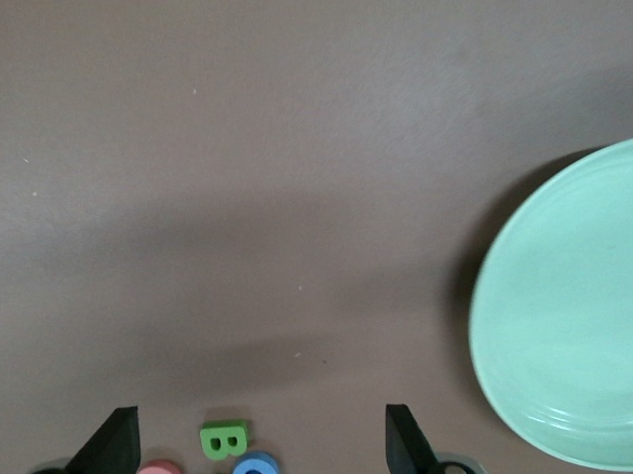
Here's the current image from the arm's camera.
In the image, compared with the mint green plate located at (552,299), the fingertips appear lower.
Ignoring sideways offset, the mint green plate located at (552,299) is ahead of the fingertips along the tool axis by 9 centimetres.
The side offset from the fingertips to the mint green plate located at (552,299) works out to 17 centimetres to the right.
